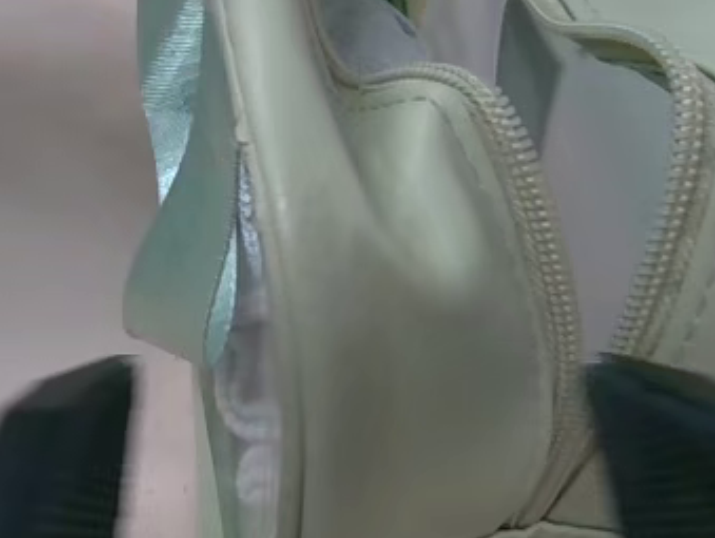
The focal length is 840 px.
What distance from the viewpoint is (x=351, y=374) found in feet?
0.311

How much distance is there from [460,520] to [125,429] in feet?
0.164

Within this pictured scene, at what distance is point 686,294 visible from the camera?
0.103 meters

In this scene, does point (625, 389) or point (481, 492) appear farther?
point (481, 492)

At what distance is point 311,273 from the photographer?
0.092 meters

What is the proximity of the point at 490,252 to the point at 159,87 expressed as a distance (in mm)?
131

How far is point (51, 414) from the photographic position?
8.0 centimetres

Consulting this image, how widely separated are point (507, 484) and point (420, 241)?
0.036m

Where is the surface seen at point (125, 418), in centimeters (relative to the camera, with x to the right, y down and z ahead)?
(-2.5, 1.6, 8.8)

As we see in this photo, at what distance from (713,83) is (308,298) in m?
0.055

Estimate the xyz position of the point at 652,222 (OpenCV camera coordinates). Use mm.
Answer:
(35, -5, 103)

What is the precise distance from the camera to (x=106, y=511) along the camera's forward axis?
0.082 m

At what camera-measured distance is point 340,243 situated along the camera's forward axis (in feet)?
0.310

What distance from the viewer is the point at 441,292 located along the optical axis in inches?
3.90

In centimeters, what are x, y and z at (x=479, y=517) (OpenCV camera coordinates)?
(1.7, 3.4, 11.5)

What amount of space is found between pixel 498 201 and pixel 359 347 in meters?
0.025

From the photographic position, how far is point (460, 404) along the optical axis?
0.104 metres

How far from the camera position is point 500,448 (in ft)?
0.356

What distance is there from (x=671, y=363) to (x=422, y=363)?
0.102 ft
